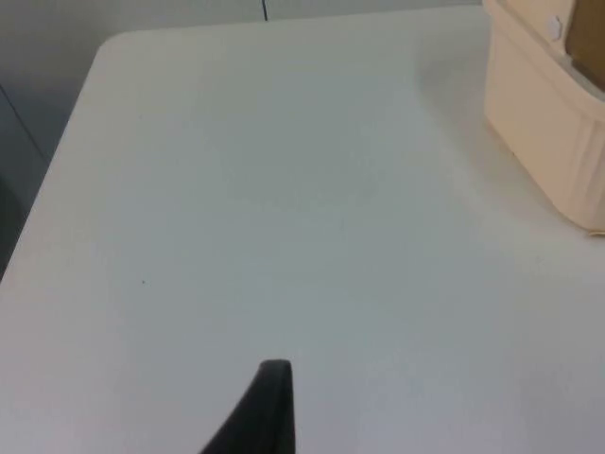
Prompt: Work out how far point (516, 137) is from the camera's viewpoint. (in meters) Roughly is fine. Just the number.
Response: 0.53

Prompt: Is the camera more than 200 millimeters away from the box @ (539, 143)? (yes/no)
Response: Yes

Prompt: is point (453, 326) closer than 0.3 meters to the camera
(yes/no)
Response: No

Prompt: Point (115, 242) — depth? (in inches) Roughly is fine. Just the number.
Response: 21

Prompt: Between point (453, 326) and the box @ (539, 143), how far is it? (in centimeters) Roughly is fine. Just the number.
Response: 18

